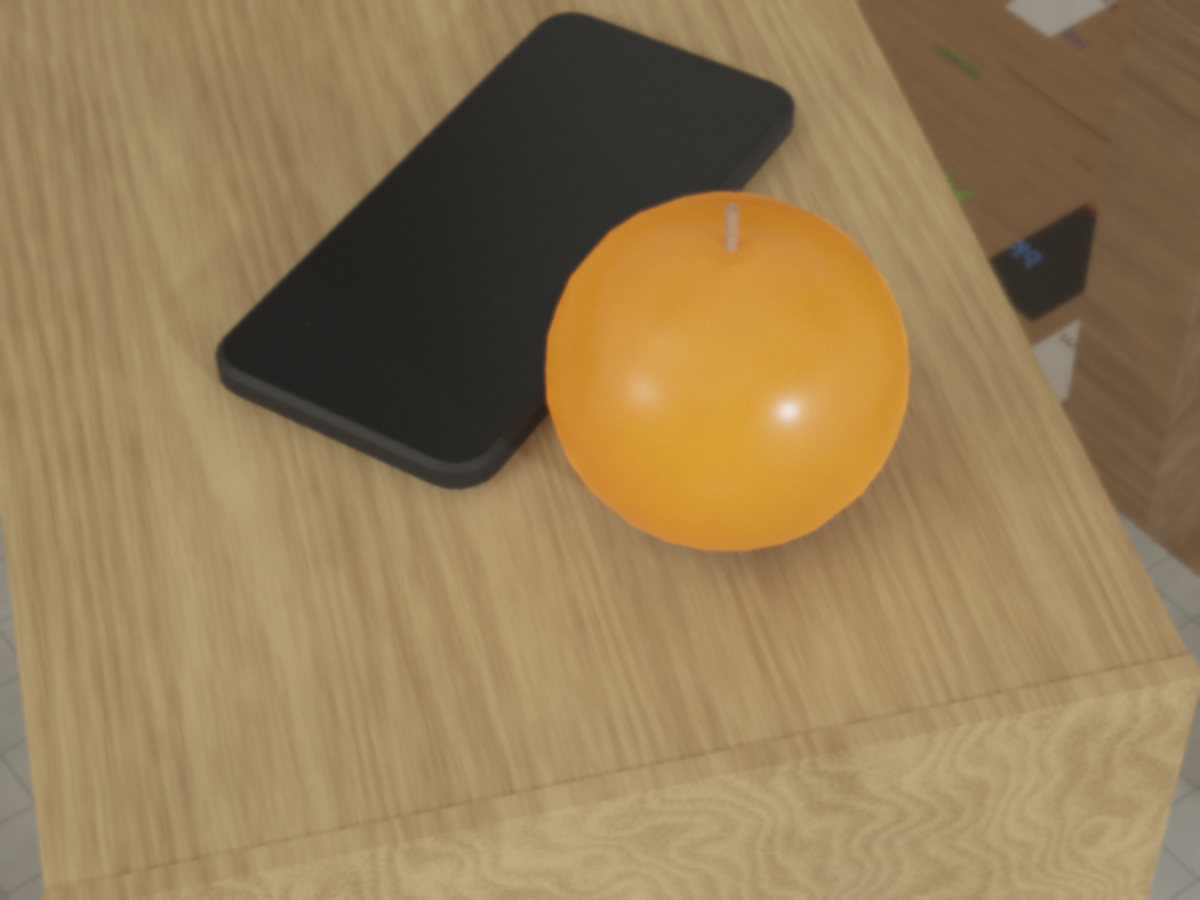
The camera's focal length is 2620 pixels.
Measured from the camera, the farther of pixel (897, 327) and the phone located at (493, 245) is the phone located at (493, 245).
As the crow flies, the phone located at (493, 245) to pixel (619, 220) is 0.030 m.
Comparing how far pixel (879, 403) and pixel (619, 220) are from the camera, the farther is pixel (619, 220).
